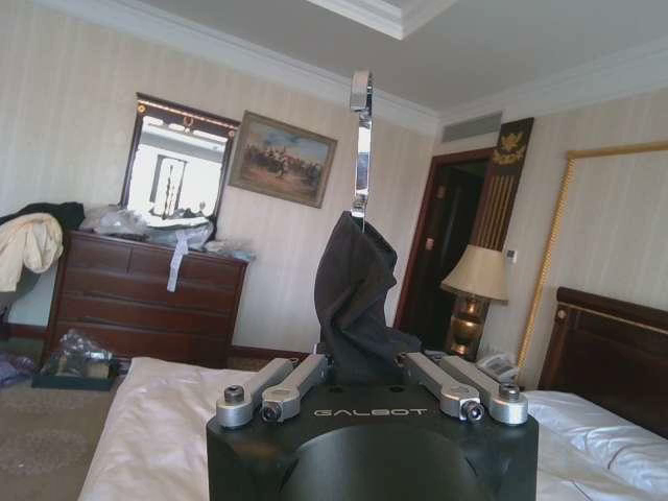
**Question:** What distance is there between the point at (626, 184) and the point at (568, 323)? Use feet. Return JSON.
**Answer:** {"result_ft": 2.6}

**Question:** What's the range from the camera to the point at (130, 169)? Use feet. Return JSON.
**Answer:** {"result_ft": 9.8}

**Question:** The point at (55, 200): how much farther than the point at (589, 200)? Use feet. Return JSON.
**Answer:** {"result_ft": 1.9}

**Question:** Which is closer to the camera if you compare the point at (568, 323) and the point at (49, 275)? Return JSON.
**Answer:** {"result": "point at (568, 323)"}

**Question:** Could you tell me how far apart the point at (589, 200) and the point at (49, 275) really are? Use feet. Return JSON.
**Answer:** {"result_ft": 11.7}

**Question:** which is nearer, the point at (252, 159) or the point at (626, 184)
Return JSON.
**Answer:** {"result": "point at (626, 184)"}

**Question:** How distant is the point at (252, 159) from the point at (130, 169)? Use feet. Return JSON.
**Answer:** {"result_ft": 2.9}

